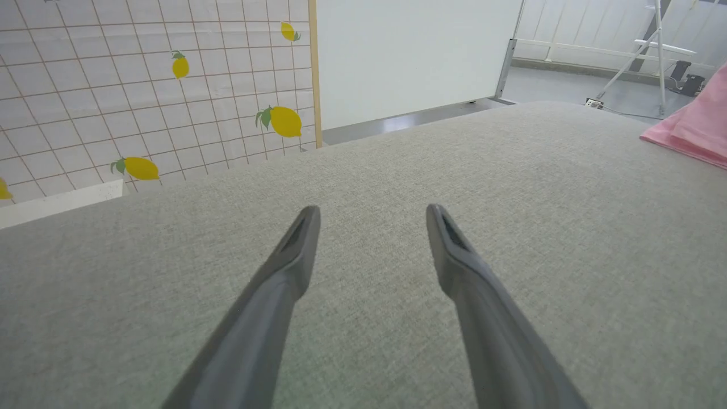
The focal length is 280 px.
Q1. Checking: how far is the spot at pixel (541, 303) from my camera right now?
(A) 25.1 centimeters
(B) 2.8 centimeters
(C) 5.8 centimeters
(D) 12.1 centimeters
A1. D

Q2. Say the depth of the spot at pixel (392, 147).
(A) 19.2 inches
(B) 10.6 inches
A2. B

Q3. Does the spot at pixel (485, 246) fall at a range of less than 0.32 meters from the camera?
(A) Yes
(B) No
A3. A

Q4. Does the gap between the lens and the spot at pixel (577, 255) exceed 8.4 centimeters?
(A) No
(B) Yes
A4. B

